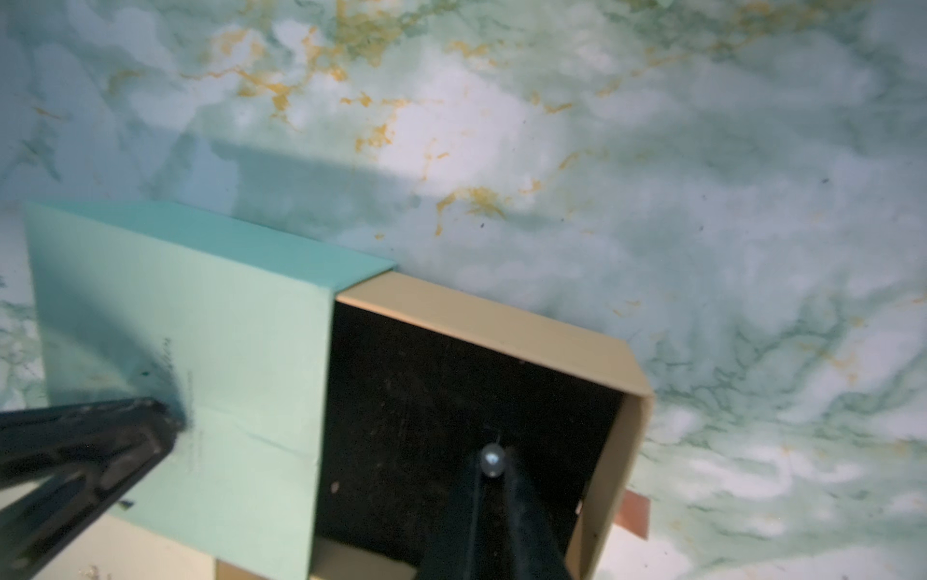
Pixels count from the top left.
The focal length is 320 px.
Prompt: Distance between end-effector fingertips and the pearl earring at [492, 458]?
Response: 1 cm

